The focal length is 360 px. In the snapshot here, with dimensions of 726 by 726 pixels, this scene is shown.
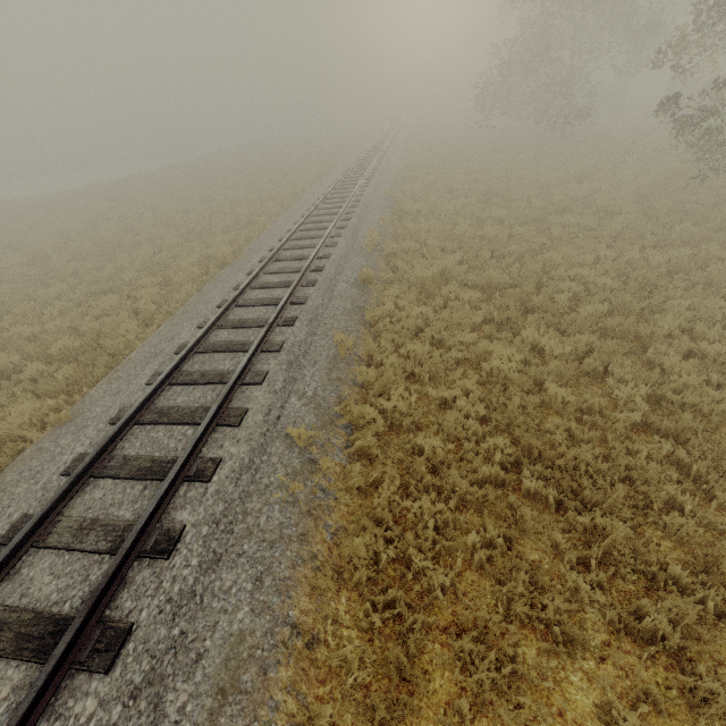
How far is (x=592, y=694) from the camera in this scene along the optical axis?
356cm

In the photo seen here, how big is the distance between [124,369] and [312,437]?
5.24 m

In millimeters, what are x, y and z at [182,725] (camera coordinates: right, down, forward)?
(-1638, 3282, 3287)

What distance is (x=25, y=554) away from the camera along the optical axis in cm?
464

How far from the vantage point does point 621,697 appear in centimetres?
352

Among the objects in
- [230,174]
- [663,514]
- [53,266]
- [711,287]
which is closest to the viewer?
[663,514]

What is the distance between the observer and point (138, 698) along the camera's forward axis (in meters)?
3.41

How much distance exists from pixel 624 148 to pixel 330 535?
1119 inches

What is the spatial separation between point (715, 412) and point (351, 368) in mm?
5923

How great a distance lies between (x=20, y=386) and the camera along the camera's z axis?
8.53m

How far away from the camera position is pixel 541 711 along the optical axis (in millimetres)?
3408

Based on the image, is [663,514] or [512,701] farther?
[663,514]

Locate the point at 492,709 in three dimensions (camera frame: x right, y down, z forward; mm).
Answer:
(1271, 3390, 3551)

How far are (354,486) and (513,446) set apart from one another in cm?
253

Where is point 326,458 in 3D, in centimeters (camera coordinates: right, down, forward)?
(-56, 147, 555)

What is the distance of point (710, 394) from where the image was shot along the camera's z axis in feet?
19.4

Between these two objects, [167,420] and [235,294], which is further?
[235,294]

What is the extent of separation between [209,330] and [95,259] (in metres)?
11.9

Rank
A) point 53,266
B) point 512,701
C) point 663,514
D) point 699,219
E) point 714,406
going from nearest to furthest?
point 512,701, point 663,514, point 714,406, point 699,219, point 53,266

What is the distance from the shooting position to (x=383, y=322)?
29.2 ft

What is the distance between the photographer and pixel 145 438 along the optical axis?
240 inches
